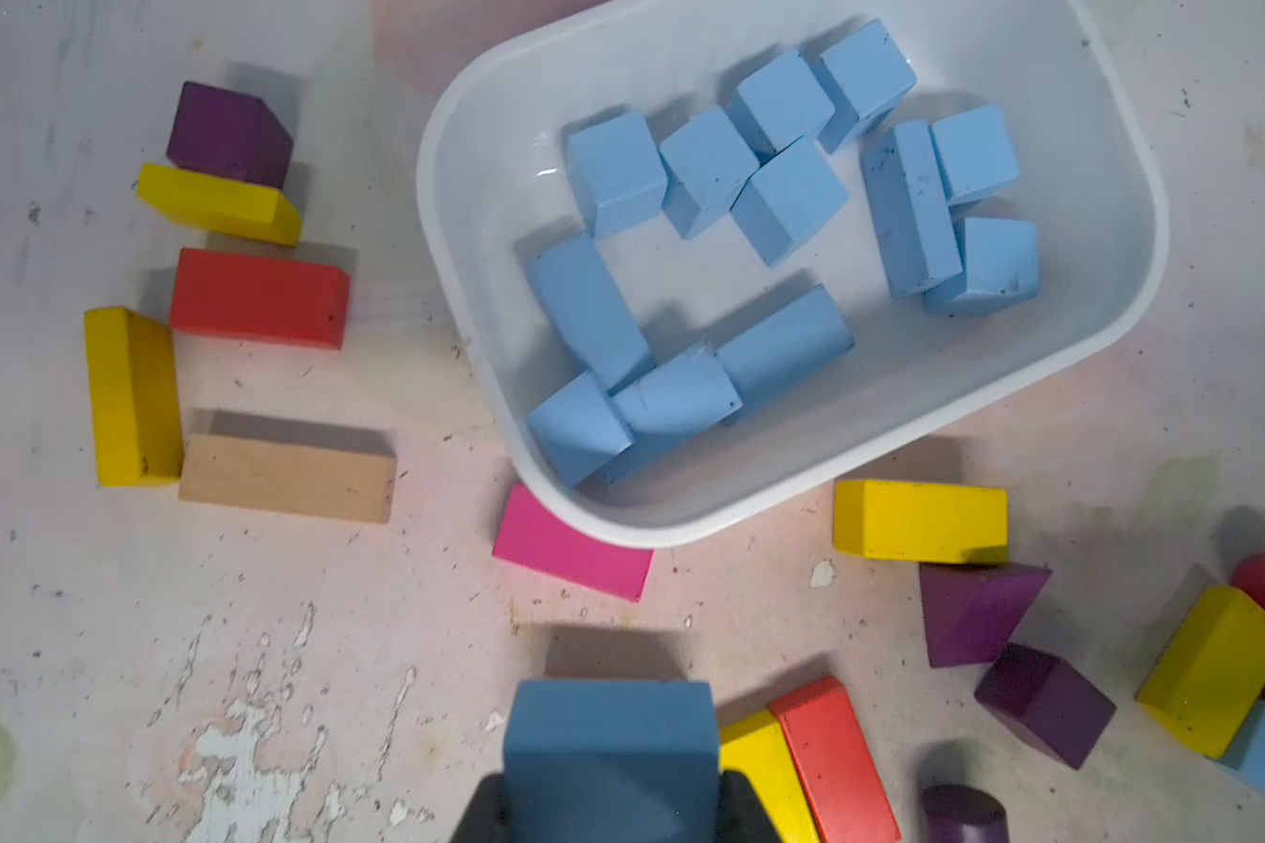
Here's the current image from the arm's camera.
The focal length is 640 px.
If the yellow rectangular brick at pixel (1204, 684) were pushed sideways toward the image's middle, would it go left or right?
left
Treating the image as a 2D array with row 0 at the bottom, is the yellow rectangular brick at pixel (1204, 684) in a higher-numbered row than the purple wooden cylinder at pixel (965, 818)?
yes
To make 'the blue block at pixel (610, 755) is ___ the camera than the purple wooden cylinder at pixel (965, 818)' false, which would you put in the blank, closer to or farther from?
farther from
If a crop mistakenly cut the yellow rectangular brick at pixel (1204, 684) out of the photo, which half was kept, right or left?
left
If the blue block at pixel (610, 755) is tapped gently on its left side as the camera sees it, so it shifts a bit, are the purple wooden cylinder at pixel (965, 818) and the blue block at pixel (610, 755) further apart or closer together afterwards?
closer together
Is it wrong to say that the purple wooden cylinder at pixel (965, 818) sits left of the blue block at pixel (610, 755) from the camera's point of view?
yes
